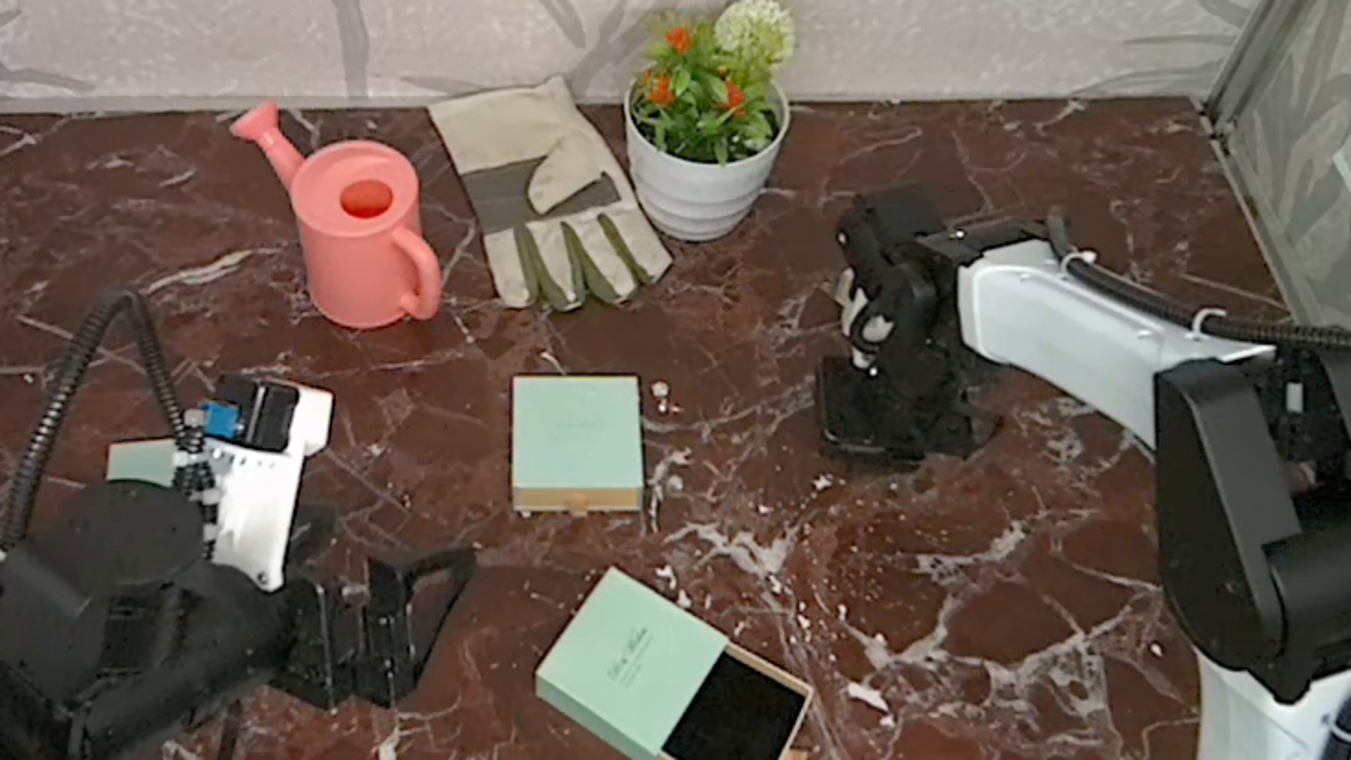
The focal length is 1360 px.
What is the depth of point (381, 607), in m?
0.608
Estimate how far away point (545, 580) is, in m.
0.947
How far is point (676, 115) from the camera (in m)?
1.038
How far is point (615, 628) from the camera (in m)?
0.889
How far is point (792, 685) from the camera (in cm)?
86.7
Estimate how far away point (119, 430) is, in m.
1.023
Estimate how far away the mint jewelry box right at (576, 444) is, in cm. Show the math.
Real size ≈ 9.8 cm
Endpoints: (508, 444), (645, 444)
Apparent size = 645 - 508 = 137 px
Distance from the camera = focal length × real size / apparent size = 1360 × 9.8 / 137 = 97.3 cm
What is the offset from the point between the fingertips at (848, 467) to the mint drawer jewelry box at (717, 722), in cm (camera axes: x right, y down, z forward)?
-11.7, 13.1, -15.2
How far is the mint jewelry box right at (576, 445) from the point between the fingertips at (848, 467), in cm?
20.0
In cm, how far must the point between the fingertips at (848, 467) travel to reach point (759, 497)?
6.9
